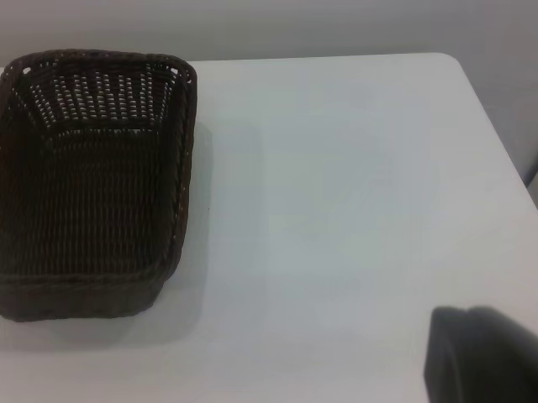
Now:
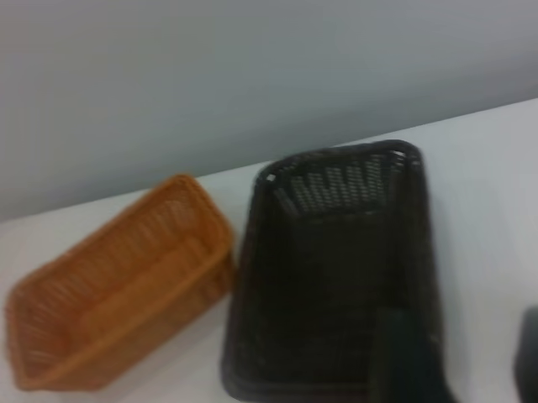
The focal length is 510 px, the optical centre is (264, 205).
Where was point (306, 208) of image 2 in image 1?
[66, 115]
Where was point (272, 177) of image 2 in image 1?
[28, 70]
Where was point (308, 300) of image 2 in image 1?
[54, 210]
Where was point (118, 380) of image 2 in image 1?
out of view
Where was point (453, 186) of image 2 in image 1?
[221, 118]
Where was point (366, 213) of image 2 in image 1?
[132, 130]
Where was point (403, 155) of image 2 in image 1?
[178, 73]
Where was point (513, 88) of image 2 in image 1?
[286, 43]
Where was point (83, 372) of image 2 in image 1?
out of view
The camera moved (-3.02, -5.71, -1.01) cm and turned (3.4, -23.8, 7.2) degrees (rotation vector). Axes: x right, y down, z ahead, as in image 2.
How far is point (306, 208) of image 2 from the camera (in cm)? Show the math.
Same point in image 1: (66, 115)
Lens distortion: small
Corrected for the turn = (66, 115) rotated by (-3.4, 23.8, -7.2) degrees = (280, 162)
Disparity in y = 162 − 208 = -46 px
Pixels from centre = 162 − 205 = -43 px
Depth = (focal length × move down − pixels from centre × move ahead) ÷ disparity = (510 × (-5.71) − (-43) × (-1.01)) ÷ (-46) = (-2912.1 − 43.43) ÷ (-46) = -2955.53 ÷ (-46) = 64.3 cm
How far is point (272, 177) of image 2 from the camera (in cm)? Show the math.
Same point in image 1: (28, 70)
Lens distortion: small
Corrected for the turn = (28, 70) rotated by (-3.4, 23.8, -7.2) degrees = (244, 128)
Disparity in y = 128 − 177 = -49 px
Pixels from centre = 128 − 205 = -77 px
Depth = (focal length × move down − pixels from centre × move ahead) ÷ disparity = (510 × (-5.71) − (-77) × (-1.01)) ÷ (-49) = (-2912.1 − 77.77) ÷ (-49) = -2989.87 ÷ (-49) = 61.0 cm
